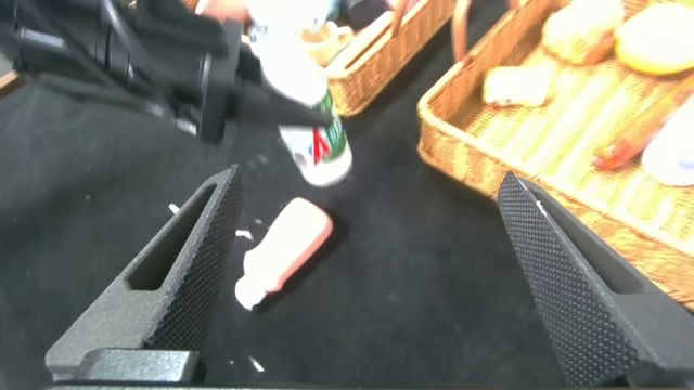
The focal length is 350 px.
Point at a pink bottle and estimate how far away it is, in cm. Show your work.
Location: (299, 231)
Endpoints: (238, 298), (319, 208)
Apparent span = √((319 − 238)² + (298 − 208)²) = 121 px
Actual span ≈ 11.7 cm
Depth = focal length × actual span ÷ apparent span = 350 × 11.7 ÷ 121 = 33.8 cm
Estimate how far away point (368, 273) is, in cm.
34.3
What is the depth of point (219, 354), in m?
0.328
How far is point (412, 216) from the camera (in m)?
0.365
